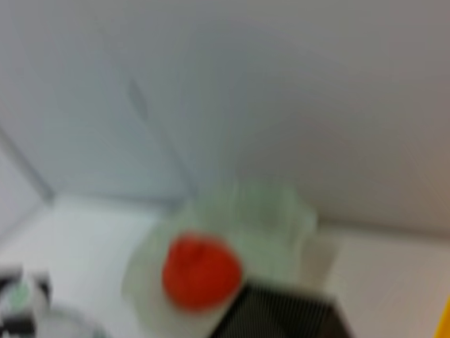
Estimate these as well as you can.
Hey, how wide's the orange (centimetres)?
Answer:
8.1
